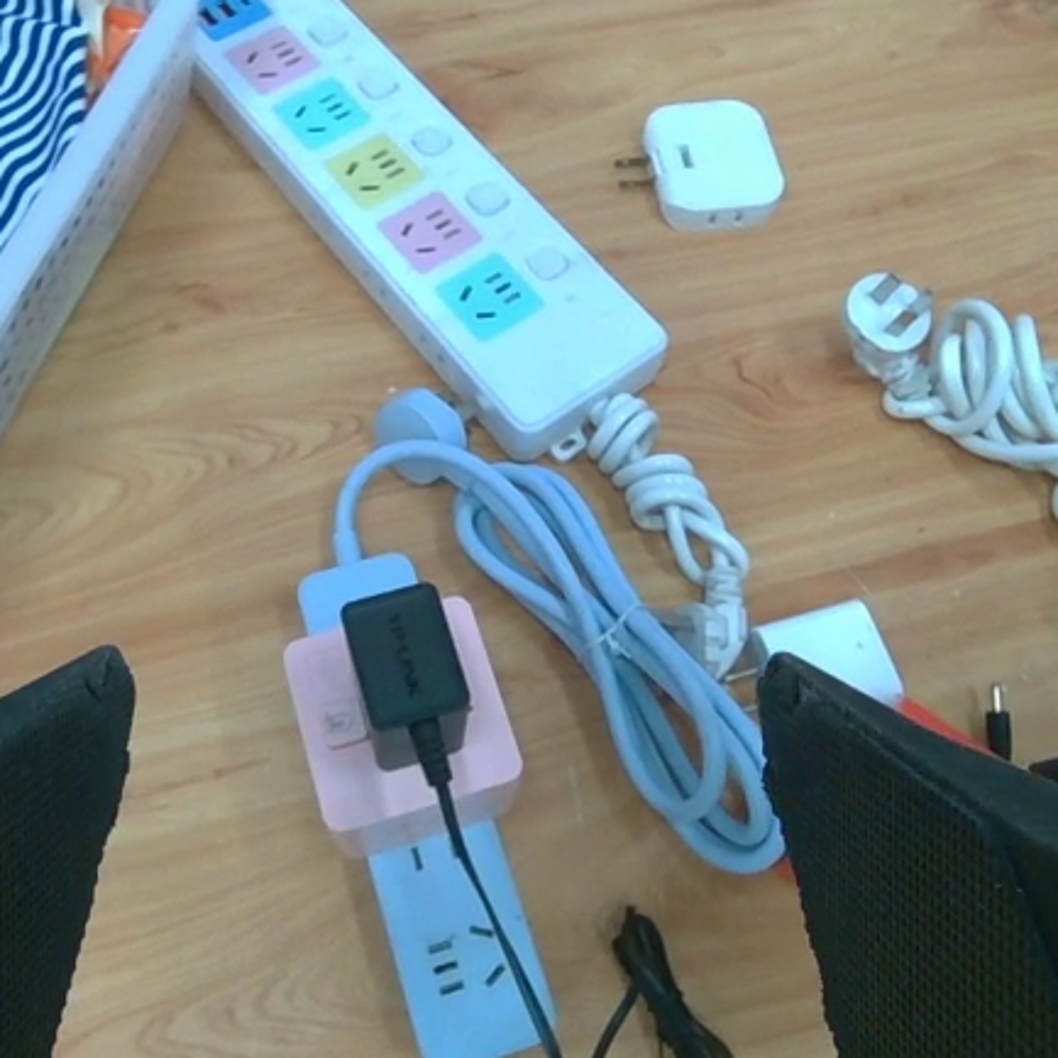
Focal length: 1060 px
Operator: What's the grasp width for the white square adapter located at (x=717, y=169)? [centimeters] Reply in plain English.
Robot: Around 5.9 cm across.
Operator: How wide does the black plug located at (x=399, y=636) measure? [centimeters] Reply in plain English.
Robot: That'd be about 2.5 cm.
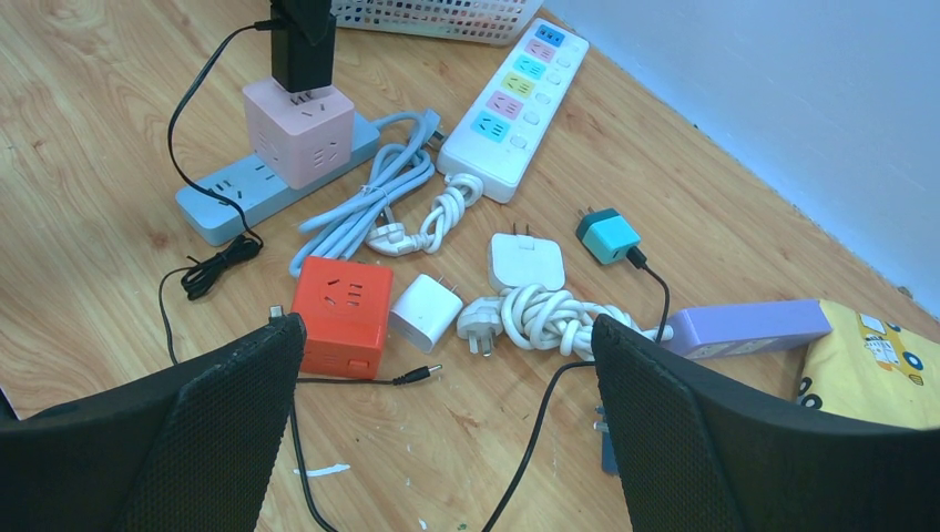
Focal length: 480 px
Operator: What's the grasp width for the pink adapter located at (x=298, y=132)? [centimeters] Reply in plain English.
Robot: Around 7.5 cm across.
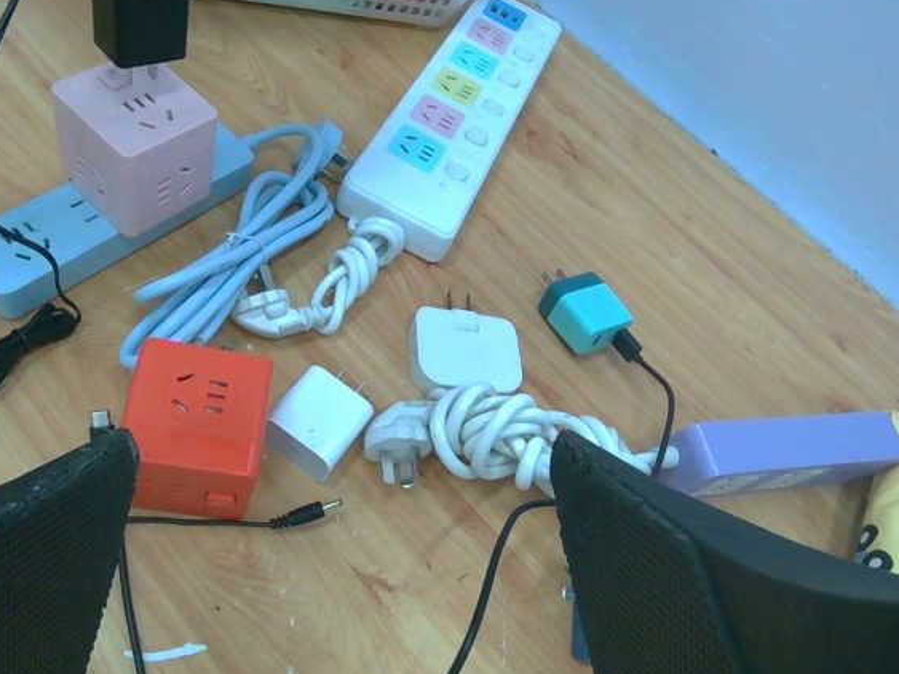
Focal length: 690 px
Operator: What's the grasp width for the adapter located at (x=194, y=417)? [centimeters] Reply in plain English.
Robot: Around 5.7 cm across.
